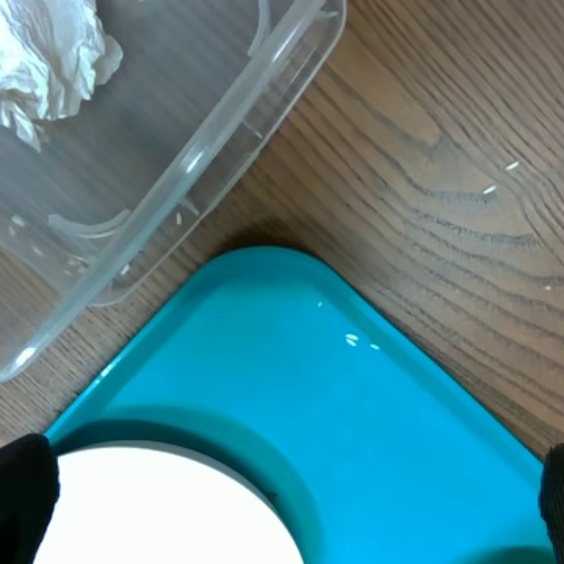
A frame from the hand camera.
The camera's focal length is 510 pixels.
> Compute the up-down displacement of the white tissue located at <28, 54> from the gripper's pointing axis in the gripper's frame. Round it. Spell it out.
Up by seven centimetres.
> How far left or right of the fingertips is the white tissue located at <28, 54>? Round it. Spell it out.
Left by ten centimetres.
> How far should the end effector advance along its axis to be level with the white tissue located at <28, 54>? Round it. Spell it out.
Fourteen centimetres.
